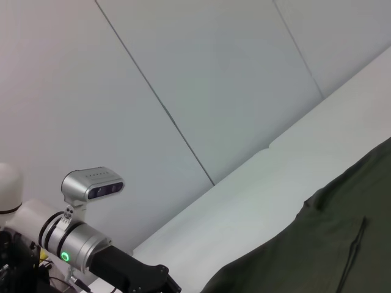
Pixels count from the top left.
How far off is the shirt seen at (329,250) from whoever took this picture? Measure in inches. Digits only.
18.1
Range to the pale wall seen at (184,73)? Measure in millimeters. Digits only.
867
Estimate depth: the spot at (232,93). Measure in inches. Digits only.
36.0
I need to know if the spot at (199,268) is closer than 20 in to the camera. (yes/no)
no
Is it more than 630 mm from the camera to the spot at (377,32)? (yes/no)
yes
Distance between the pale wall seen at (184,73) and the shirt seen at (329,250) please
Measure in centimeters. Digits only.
54.4
